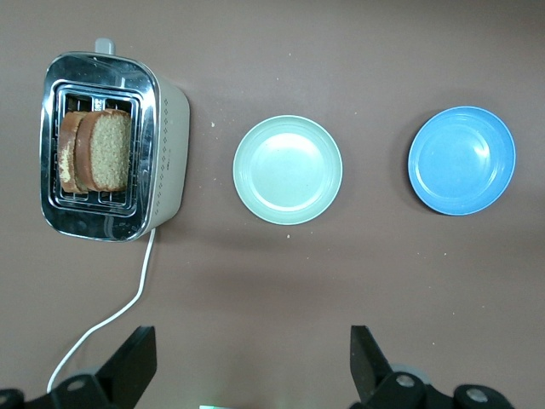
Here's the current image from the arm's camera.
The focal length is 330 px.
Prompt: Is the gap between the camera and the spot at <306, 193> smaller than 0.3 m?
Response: no

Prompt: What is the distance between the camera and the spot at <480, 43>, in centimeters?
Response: 59.0 cm

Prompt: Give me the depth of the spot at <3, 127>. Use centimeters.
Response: 61.0 cm

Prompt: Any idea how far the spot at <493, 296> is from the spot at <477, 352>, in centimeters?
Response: 12.6 cm

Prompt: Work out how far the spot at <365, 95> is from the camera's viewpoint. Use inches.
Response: 23.7 in

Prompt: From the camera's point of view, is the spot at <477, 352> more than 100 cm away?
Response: no

